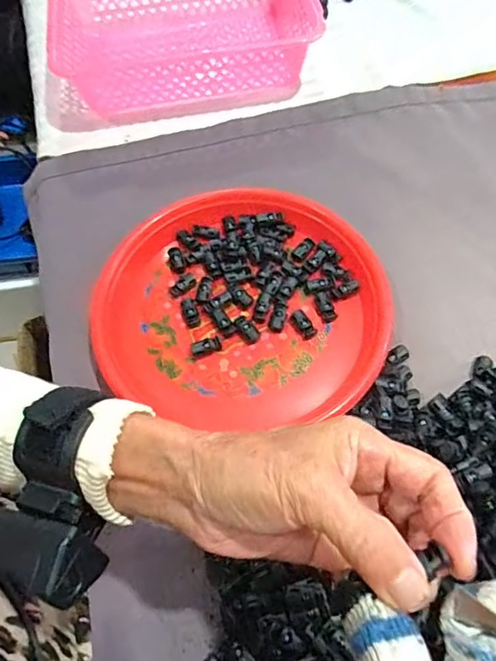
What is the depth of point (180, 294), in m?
0.454
